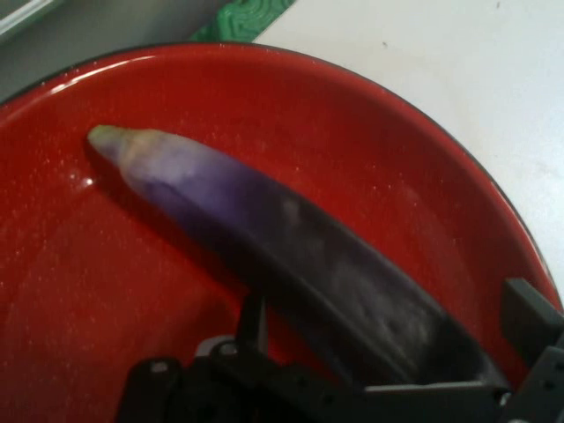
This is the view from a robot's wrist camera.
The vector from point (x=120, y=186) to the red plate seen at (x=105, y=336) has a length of 6.1 centimeters.
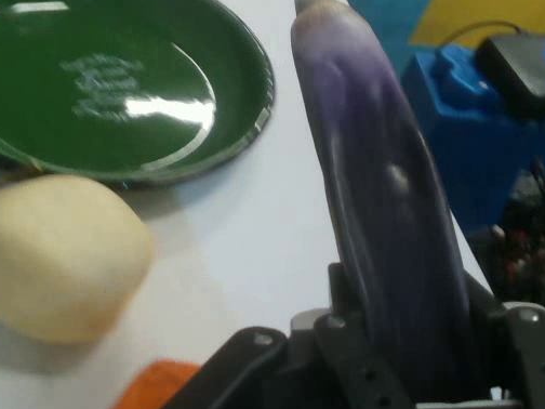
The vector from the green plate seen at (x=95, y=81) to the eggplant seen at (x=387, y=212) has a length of 33.1 centimeters.
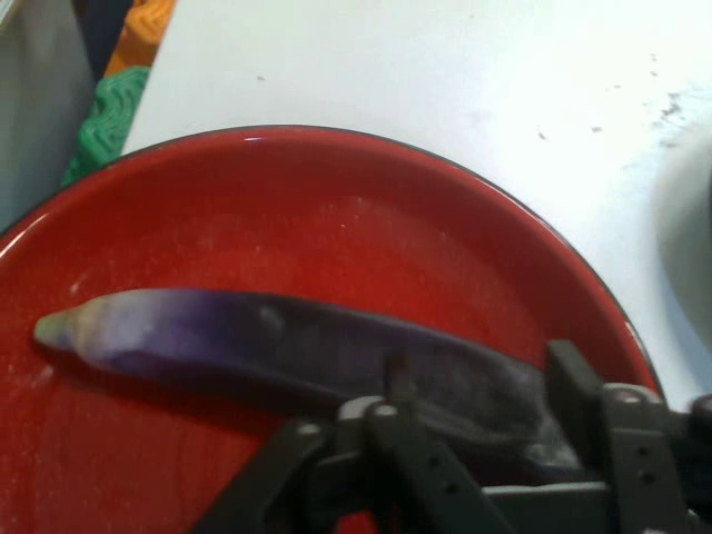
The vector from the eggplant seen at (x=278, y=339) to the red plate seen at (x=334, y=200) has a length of 8.8 centimeters.
